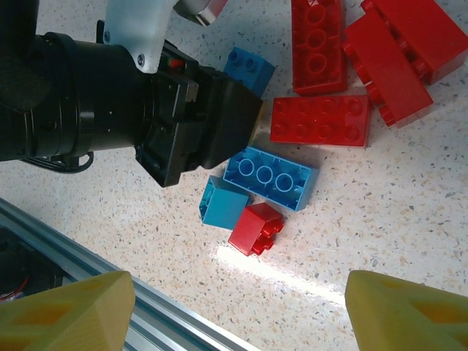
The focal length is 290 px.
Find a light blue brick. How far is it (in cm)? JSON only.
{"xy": [223, 204], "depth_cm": 22.2}
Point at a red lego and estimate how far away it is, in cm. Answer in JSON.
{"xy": [319, 62], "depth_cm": 18.6}
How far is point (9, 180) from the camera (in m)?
0.476
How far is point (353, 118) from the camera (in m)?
0.177
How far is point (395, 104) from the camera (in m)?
0.156
